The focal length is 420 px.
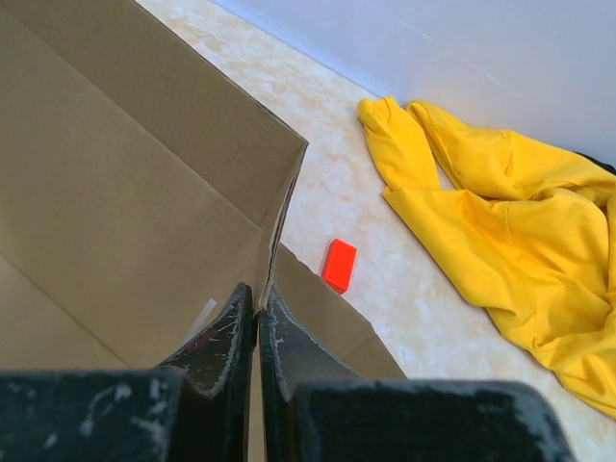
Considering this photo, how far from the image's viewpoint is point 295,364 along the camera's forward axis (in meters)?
0.079

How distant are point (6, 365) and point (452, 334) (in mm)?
389

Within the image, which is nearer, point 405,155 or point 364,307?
point 364,307

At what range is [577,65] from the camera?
53.2cm

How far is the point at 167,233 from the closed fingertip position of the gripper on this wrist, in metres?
0.077

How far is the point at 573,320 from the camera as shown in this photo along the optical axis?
475mm

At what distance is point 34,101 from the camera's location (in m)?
0.200

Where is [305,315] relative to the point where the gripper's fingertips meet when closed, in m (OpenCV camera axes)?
(0.017, 0.016, 0.041)

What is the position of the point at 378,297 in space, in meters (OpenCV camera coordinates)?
(0.068, 0.066, 0.416)

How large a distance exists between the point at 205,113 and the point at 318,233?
0.904 ft

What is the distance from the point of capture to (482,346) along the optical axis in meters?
0.439

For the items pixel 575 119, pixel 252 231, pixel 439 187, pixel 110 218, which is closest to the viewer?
pixel 252 231

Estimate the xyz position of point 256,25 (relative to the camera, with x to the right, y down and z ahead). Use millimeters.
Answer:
(-73, -286, 574)

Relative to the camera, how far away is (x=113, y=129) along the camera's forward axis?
0.185 m

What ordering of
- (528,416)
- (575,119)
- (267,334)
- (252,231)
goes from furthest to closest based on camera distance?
(575,119)
(252,231)
(267,334)
(528,416)

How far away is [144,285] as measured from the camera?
23.1cm

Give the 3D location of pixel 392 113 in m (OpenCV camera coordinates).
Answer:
(0.106, -0.151, 0.546)

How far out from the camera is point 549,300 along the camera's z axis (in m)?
0.484

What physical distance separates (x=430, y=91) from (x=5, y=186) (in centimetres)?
53.7

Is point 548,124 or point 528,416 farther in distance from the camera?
point 548,124

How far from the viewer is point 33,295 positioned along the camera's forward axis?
288 millimetres

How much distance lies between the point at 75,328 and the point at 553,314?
48.1 centimetres

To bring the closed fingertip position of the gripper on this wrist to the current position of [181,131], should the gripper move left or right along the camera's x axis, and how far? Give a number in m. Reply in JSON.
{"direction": "left", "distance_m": 0.034}

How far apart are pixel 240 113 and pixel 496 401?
0.138m

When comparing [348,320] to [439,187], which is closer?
[348,320]

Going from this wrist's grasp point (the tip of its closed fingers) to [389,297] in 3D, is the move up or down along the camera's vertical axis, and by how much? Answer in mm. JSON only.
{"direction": "down", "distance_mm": 45}

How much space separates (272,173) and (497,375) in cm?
37.3
